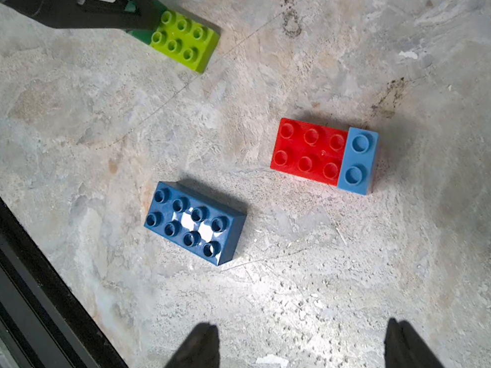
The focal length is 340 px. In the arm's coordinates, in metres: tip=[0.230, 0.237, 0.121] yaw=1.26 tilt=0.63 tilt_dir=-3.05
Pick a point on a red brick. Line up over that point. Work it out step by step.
Red brick: pixel (306, 151)
Where the gripper would land: (348, 259)
Offset right in the picture ≈ -0.021 m
Offset up in the picture ≈ 0.062 m
Picture right, in the arm's axes = (cos(yaw), sin(yaw)) = (cos(1.26), sin(1.26)) = (0.306, 0.952)
Picture up, in the arm's axes = (-sin(yaw), cos(yaw)) = (-0.952, 0.306)
Move = offset right × picture right + offset up × picture up = -0.021 × (0.306, 0.952) + 0.062 × (-0.952, 0.306) = (-0.065, -0.001) m
New position = tip + move = (0.230, 0.237) + (-0.065, -0.001) = (0.165, 0.236) m
Length of the move = √((-0.065)² + (-0.001)²) = 0.065 m
Lined up before moving (within 0.02 m)? 0.065 ≥ 0.02, so no
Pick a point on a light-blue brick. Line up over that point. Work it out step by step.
Light-blue brick: pixel (359, 160)
Where the gripper would land: (348, 259)
Offset right in the picture ≈ 0.012 m
Offset up in the picture ≈ 0.054 m
Picture right, in the arm's axes = (cos(yaw), sin(yaw)) = (cos(1.26), sin(1.26)) = (0.306, 0.952)
Picture up, in the arm's axes = (-sin(yaw), cos(yaw)) = (-0.952, 0.306)
Move = offset right × picture right + offset up × picture up = 0.012 × (0.306, 0.952) + 0.054 × (-0.952, 0.306) = (-0.048, 0.028) m
New position = tip + move = (0.230, 0.237) + (-0.048, 0.028) = (0.182, 0.265) m
Length of the move = √((-0.048)² + 0.028²) = 0.056 m
Lined up before moving (within 0.02 m)? 0.056 ≥ 0.02, so no
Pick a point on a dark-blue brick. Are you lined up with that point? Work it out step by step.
Dark-blue brick: pixel (194, 223)
Where the gripper would land: (348, 259)
Offset right in the picture ≈ -0.097 m
Offset up in the picture ≈ 0.019 m
Picture right, in the arm's axes = (cos(yaw), sin(yaw)) = (cos(1.26), sin(1.26)) = (0.306, 0.952)
Picture up, in the arm's axes = (-sin(yaw), cos(yaw)) = (-0.952, 0.306)
Move = offset right × picture right + offset up × picture up = -0.097 × (0.306, 0.952) + 0.019 × (-0.952, 0.306) = (-0.048, -0.087) m
New position = tip + move = (0.230, 0.237) + (-0.048, -0.087) = (0.182, 0.150) m
Length of the move = √((-0.048)² + (-0.087)²) = 0.099 m
Lined up (within 0.02 m)? 0.099 ≥ 0.02, so no
